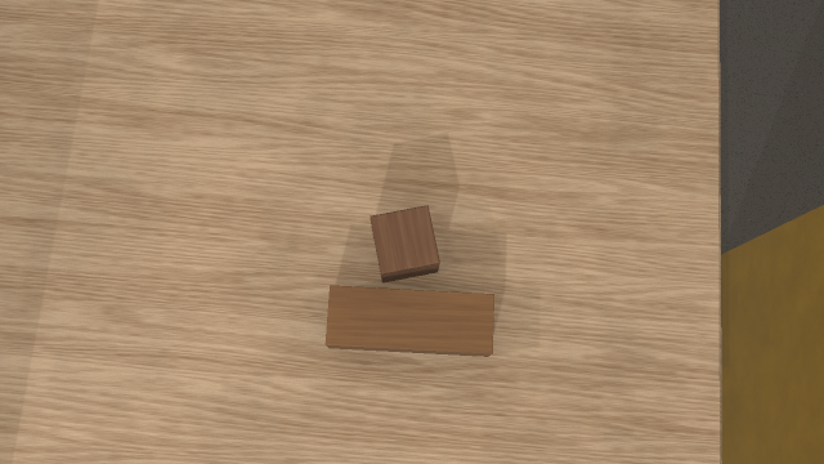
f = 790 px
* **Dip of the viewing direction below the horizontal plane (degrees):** 77°
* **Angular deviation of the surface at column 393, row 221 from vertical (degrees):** 90°
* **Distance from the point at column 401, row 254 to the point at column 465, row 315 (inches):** 2 inches
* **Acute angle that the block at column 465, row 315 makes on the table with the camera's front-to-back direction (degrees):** 90°
